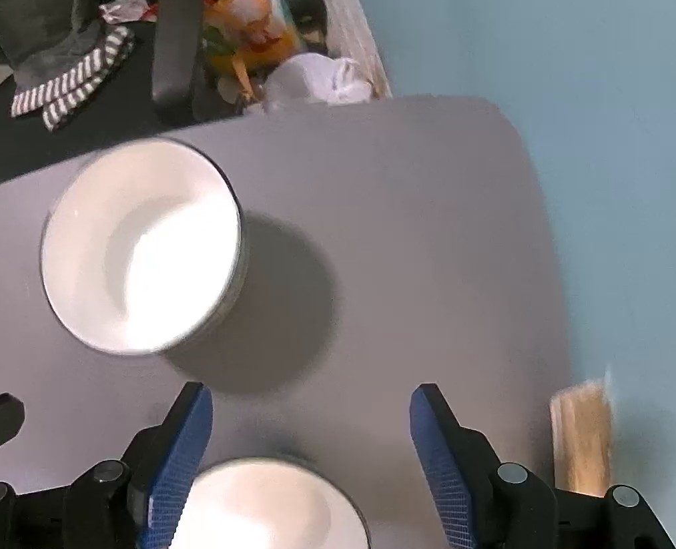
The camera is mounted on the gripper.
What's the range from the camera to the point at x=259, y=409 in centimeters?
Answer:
21.8
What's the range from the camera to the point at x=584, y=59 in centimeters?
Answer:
16.8
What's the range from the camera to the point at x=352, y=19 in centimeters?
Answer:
65.9
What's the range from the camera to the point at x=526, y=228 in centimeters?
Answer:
24.3
